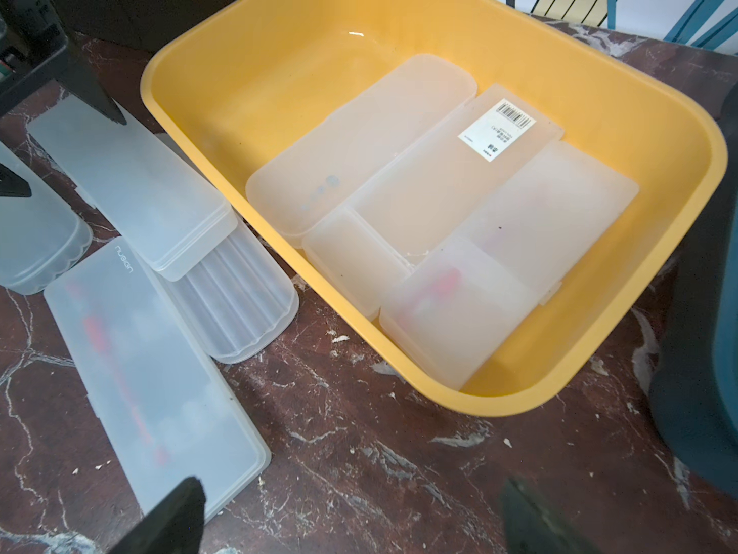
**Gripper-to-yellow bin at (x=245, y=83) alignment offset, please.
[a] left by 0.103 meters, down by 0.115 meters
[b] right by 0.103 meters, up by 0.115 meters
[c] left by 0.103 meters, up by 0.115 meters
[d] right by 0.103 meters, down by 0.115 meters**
c

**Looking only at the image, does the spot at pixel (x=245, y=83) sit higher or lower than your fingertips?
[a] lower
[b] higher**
b

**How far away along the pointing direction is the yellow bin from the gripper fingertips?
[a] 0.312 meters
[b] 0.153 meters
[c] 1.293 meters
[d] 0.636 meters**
a

